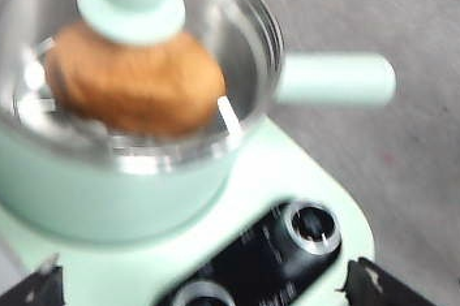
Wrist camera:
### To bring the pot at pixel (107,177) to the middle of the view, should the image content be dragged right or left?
Right

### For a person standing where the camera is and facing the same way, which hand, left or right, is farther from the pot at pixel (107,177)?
Right

